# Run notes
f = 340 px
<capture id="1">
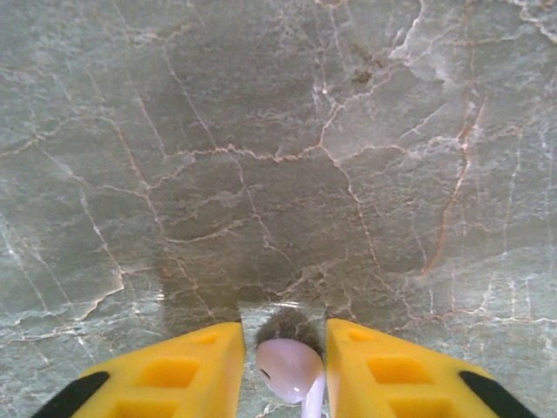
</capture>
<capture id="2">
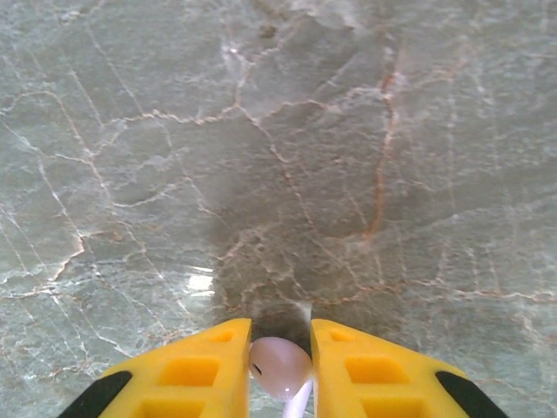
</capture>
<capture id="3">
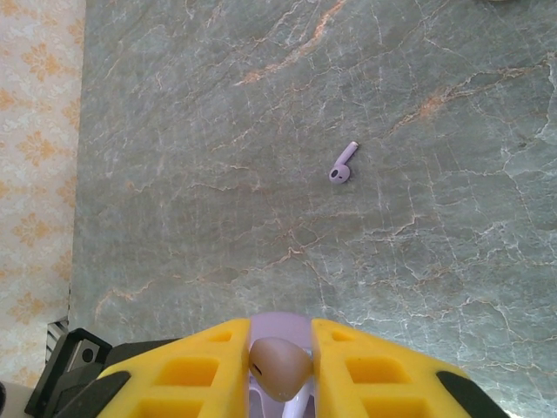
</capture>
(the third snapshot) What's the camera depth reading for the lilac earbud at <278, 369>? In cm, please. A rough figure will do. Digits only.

9

